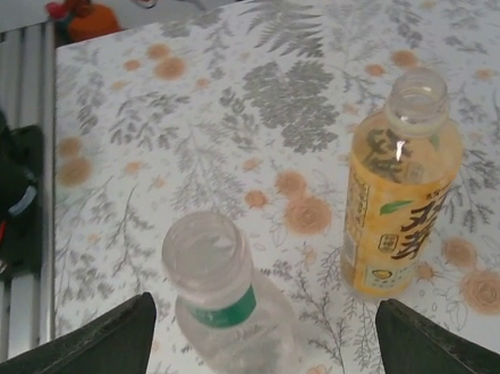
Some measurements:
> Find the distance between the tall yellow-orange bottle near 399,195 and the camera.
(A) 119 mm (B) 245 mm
(B)
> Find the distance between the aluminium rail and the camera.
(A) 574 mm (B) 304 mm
(A)
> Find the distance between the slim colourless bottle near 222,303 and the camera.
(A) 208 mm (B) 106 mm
(A)
